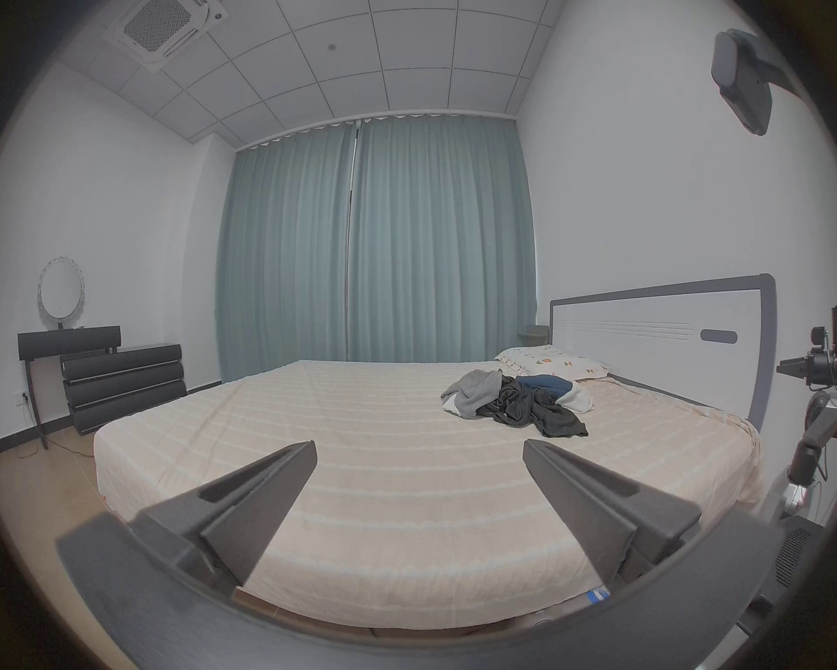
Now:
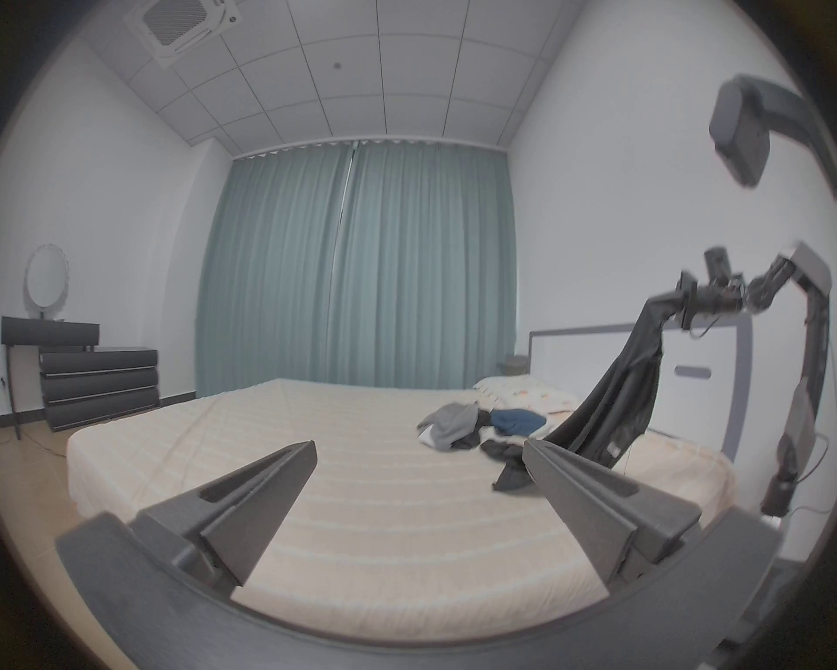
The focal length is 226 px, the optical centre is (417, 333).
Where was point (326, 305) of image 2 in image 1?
[343, 285]
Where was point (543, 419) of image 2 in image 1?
[569, 384]
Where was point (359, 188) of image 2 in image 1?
[367, 166]
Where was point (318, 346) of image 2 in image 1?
[337, 326]
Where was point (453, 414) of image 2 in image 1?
[477, 382]
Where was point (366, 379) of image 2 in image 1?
[388, 355]
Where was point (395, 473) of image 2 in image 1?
[422, 440]
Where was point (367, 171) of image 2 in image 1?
[373, 149]
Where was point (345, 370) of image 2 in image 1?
[366, 348]
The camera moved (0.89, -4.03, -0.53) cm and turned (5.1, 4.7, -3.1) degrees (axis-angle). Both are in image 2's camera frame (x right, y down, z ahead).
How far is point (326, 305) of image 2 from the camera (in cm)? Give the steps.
Same point in image 1: (343, 285)
Lens distortion: small
Corrected for the turn = (343, 285) rotated by (-5.1, -4.7, 3.1) degrees = (325, 300)
Parallax in y = 300 - 305 = -5 px, too small to triangulate
Estimated depth ~ 189.8 cm
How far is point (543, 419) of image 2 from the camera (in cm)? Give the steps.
Same point in image 1: (569, 384)
Lens distortion: too large to triangulate
Estimated depth ~ 70.3 cm
